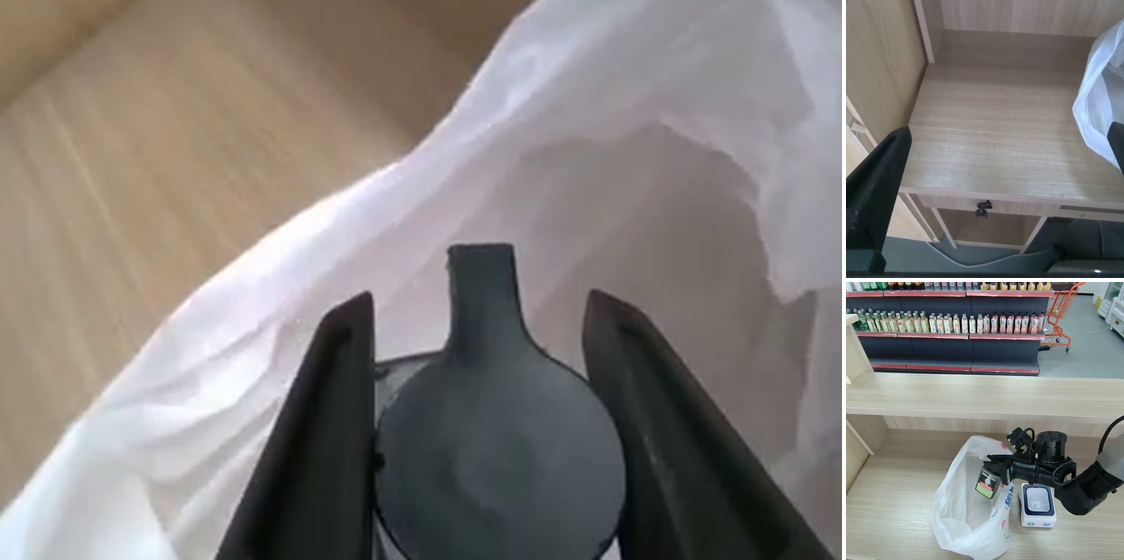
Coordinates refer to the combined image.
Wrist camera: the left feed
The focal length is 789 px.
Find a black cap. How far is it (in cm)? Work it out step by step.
Pixel: (503, 478)
Edges: (376, 493), (578, 375)
Span in the image = √((578 - 376)² + (493 - 375)²) = 234 px
True span ≈ 2.8 cm
Depth = focal length · true span / span in the image = 789 · 2.8 / 234 = 9.4 cm
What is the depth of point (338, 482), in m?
0.087
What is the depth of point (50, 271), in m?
0.426
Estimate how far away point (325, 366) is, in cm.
10.4
